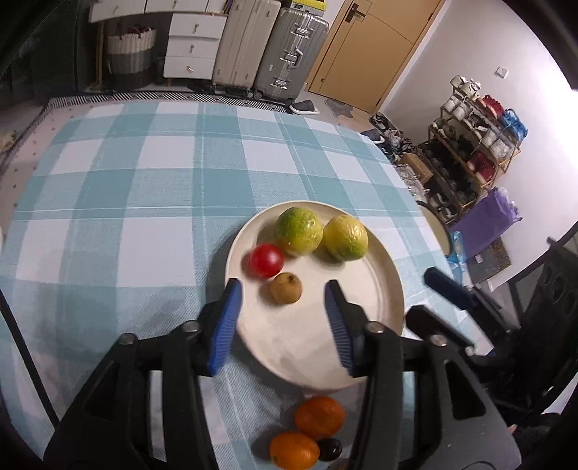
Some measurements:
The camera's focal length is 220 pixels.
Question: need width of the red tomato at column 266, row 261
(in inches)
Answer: About 1.4 in across.

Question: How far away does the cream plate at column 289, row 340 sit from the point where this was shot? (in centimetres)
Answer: 20.4 cm.

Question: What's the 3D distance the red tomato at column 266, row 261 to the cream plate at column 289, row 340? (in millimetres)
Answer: About 85 mm apart.

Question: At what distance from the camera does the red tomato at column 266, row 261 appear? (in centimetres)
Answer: Its depth is about 21.9 cm.

